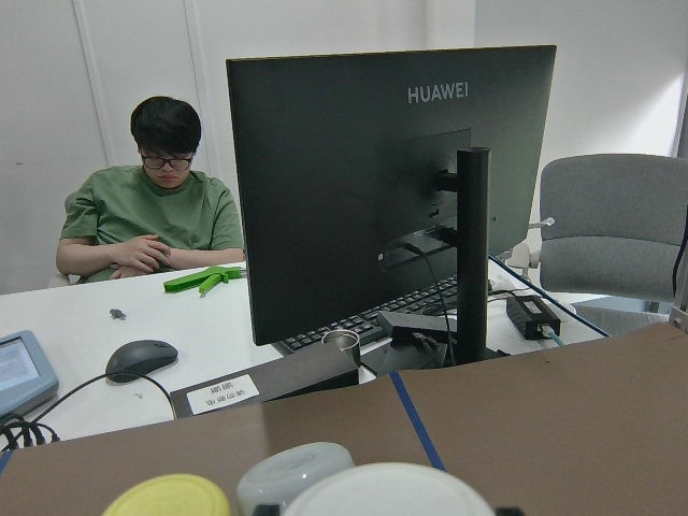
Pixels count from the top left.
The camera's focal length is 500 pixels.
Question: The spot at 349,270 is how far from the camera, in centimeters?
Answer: 61.7

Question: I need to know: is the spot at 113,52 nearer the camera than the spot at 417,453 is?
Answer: No

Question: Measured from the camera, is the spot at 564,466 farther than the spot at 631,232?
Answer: No

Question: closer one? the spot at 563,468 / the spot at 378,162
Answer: spot at 563,468

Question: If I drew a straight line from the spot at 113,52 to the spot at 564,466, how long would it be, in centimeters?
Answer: 221.9

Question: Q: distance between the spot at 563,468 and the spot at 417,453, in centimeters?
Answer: 12.6

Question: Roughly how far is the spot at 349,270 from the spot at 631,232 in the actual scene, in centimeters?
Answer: 122.3

